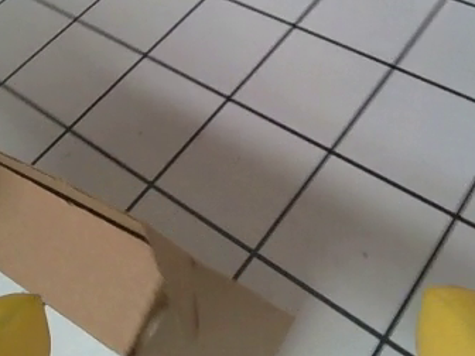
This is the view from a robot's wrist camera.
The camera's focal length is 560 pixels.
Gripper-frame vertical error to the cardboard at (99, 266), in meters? Down by 0.075 m.
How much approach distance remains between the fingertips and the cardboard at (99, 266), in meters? 0.096 m.
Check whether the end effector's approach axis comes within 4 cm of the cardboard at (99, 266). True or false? False.
